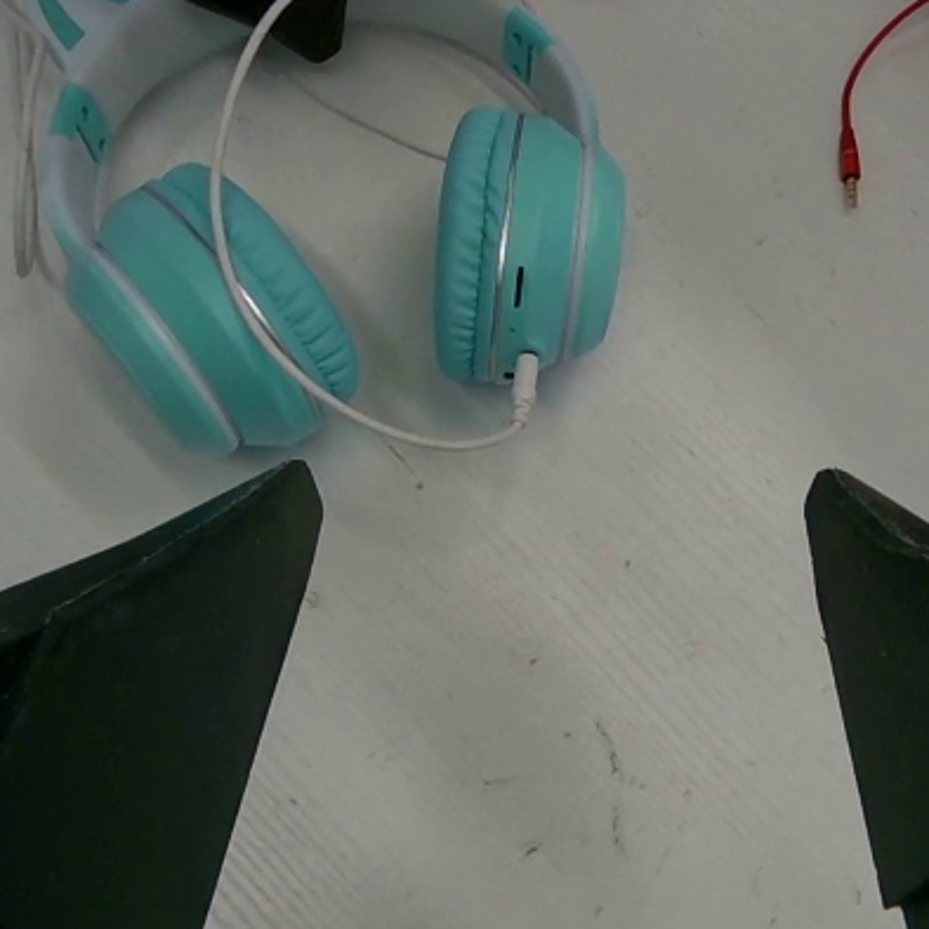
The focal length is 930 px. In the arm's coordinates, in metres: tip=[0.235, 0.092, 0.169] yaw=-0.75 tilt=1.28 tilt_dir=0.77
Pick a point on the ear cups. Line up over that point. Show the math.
Ear cups: at (526, 246)
Spot straight below the gripper: (494, 625)
Error right in the image: about -0.001 m
Error up in the image: about 0.092 m
Image right, in the arm's axes = (cos(yaw), sin(yaw)) = (cos(-0.75), sin(-0.75)) = (0.732, -0.682)
Image up, in the arm's axes = (-sin(yaw), cos(yaw)) = (0.682, 0.732)
Move = error right * image right + error up * image up = -0.001 * (0.732, -0.682) + 0.092 * (0.682, 0.732) = (0.062, 0.068) m
New position = tip + move = (0.235, 0.092) + (0.062, 0.068) = (0.297, 0.160) m
Distance to move = sqrt(0.062^2 + 0.068^2) = 0.092 m
Lined up before moving (within 0.02 m)? 0.092 >= 0.02, so no
